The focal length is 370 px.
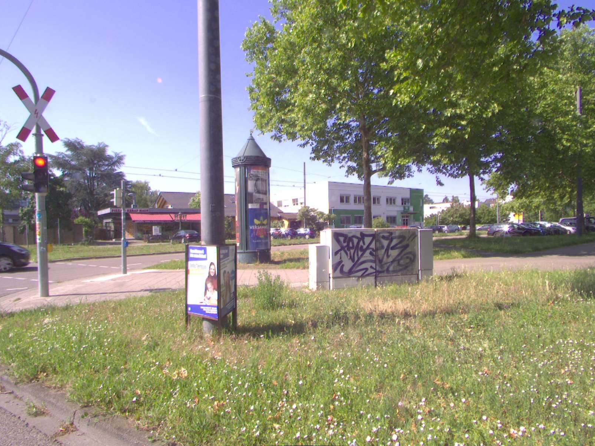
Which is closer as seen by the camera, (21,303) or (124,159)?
(21,303)

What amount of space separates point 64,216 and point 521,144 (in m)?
43.5

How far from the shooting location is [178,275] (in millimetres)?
12308

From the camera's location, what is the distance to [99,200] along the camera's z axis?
70.8 meters

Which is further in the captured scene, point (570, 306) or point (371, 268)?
point (371, 268)

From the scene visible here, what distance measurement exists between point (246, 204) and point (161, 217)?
34.4 metres

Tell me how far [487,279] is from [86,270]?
14.0 meters

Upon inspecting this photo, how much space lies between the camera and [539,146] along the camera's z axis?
871 inches

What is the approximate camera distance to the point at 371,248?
8720 mm

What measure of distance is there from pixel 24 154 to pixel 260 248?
1599 inches

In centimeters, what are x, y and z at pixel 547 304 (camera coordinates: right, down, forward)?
(418, 131, 601)

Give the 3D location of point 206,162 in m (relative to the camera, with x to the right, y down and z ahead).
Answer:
(-1.16, -0.73, 4.67)

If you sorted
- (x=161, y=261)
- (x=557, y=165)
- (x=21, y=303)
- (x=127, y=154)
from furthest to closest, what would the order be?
(x=127, y=154)
(x=557, y=165)
(x=161, y=261)
(x=21, y=303)

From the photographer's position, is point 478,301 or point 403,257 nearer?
point 478,301

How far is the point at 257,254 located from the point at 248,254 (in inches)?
15.0

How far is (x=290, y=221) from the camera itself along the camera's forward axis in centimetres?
6197

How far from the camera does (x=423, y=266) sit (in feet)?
29.8

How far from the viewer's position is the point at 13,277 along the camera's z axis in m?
12.2

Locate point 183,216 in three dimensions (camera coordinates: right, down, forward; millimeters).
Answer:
(-14496, -738, 46843)

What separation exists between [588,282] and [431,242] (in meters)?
3.31

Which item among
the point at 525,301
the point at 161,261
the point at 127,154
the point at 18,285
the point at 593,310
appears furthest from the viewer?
the point at 127,154

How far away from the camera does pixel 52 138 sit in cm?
868

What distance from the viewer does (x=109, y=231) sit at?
47650 mm
